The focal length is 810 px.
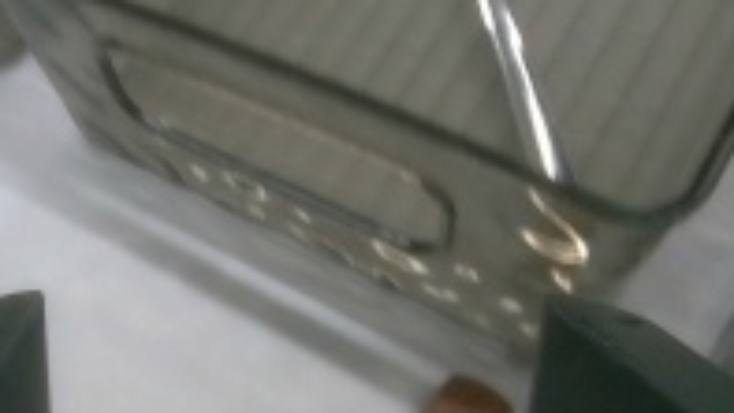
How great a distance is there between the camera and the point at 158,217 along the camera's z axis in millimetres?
217

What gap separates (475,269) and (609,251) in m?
0.033

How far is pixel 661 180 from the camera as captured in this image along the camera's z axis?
21.8 centimetres

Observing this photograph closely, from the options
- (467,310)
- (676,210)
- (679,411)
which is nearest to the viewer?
(679,411)

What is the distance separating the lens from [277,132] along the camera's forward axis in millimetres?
175

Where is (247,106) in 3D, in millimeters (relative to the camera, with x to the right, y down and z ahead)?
(-25, -21, 170)

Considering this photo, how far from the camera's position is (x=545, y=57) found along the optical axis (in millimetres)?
236

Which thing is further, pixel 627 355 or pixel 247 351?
pixel 247 351

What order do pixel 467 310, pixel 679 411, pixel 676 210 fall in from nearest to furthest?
pixel 679 411, pixel 676 210, pixel 467 310

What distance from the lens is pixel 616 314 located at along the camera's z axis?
9.7cm

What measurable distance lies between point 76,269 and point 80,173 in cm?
3.1

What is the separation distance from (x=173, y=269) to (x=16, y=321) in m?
0.129

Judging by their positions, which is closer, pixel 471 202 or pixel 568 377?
pixel 568 377

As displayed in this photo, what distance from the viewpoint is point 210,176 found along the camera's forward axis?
0.203 metres

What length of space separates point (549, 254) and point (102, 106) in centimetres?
11.6

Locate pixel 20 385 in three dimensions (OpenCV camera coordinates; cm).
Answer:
(-3.6, 1.9, 7.9)

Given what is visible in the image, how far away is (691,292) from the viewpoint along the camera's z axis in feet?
0.675

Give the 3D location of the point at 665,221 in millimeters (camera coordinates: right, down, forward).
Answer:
(43, 3, 130)

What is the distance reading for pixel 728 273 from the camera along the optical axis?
0.208m

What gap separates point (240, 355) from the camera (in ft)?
0.651

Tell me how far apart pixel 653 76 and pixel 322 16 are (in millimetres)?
91

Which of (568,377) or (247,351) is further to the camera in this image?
(247,351)

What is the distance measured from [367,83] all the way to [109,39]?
0.086m
